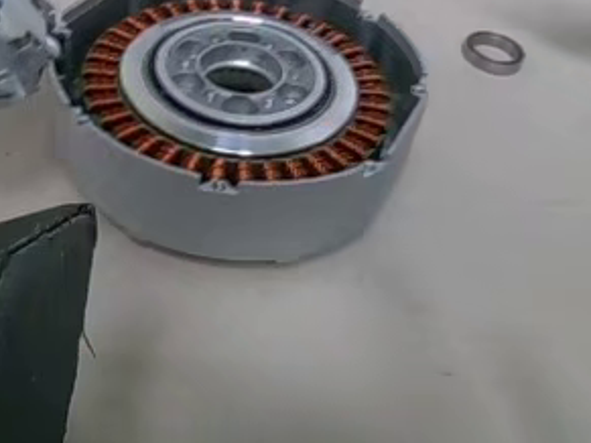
is the spot at pixel 53,405 nearer to camera compared to the spot at pixel 457,27
Reply YES or NO.
YES
Identify whichever of the spot at pixel 43,372 and the spot at pixel 153,299 lies farther from the camera.
the spot at pixel 153,299
Can you tell how far the spot at pixel 254,425 is from the camera? Report lengths in mm.
153 millimetres
